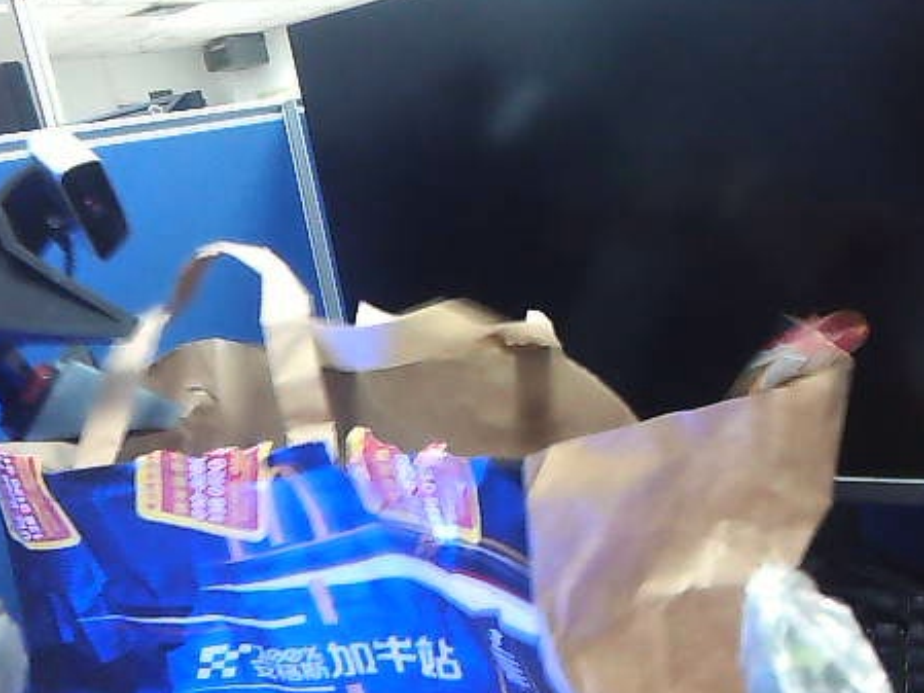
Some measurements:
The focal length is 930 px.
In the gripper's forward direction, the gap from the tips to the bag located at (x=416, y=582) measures eighteen centimetres.
